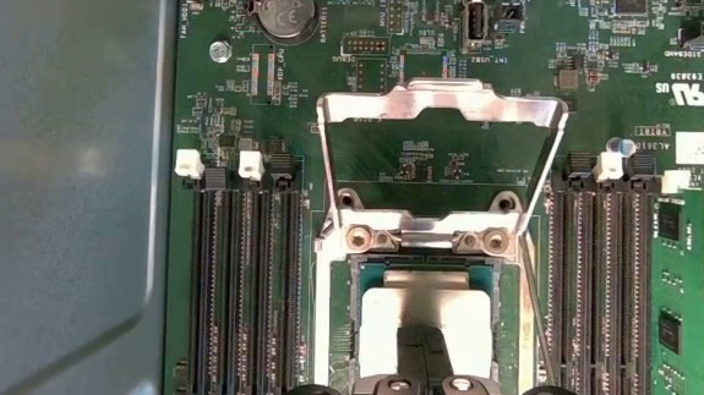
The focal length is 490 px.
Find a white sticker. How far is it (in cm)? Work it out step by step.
Position in the image: (692, 146)
Endpoints: (694, 132), (694, 164)
Apparent size = 164 - 132 = 32 px
True size ~ 1.1 cm
Distance from the camera = focal length * true size / apparent size = 490 * 1.1 / 32 = 16.8 cm
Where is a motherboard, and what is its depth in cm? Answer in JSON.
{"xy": [625, 180], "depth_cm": 15.8}
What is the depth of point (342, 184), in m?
0.171
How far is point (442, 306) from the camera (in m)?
0.159
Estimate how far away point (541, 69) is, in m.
0.172
